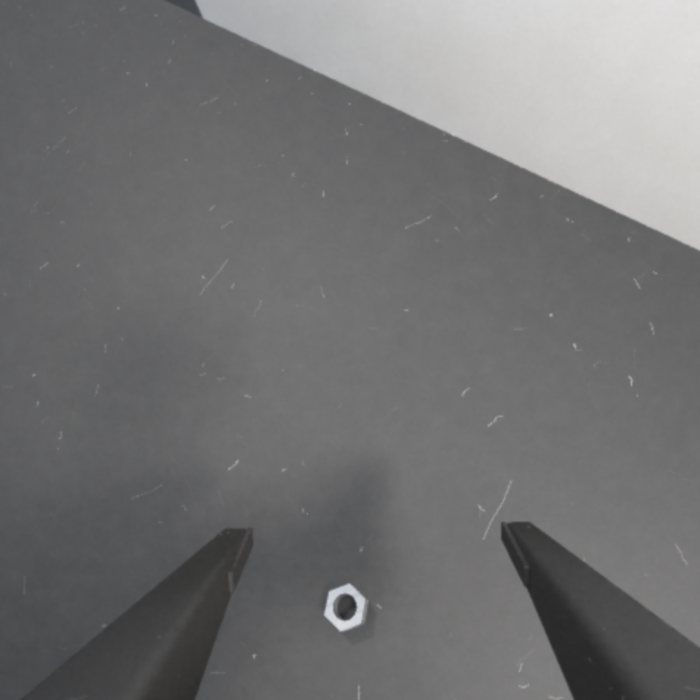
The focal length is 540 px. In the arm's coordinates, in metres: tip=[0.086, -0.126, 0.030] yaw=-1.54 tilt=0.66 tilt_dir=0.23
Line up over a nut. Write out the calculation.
Nut: pixel (333, 607)
Where the gripper would land, going straight down: (417, 575)
Gap right in the picture ~ -0.036 m
Gap up in the picture ~ -0.012 m
Picture right, in the arm's axes = (cos(yaw), sin(yaw)) = (cos(-1.54), sin(-1.54)) = (0.031, -1.000)
Picture up, in the arm's axes = (-sin(yaw), cos(yaw)) = (1.000, 0.031)
Move = gap right * picture right + gap up * picture up = -0.036 * (0.031, -1.000) + (-0.012) * (1.000, 0.031) = (-0.013, 0.036) m
Goal = tip + move = (0.086, -0.126) + (-0.013, 0.036) = (0.073, -0.090) m
Distance to move = sqrt((-0.013)**2 + 0.036**2) = 0.038 m
Lined up before the move (within 0.02 m)? 0.038 >= 0.02, so no
